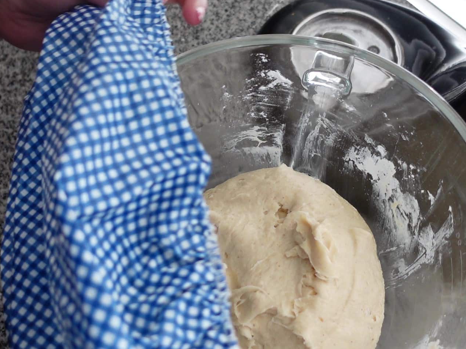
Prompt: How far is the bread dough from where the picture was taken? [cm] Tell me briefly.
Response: Somewhere near 35.3 cm.

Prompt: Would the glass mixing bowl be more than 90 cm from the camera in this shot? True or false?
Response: False

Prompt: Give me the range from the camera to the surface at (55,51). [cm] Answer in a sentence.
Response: Its depth is about 27.7 cm.

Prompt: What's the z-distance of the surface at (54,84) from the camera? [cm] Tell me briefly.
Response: 26.9 cm.

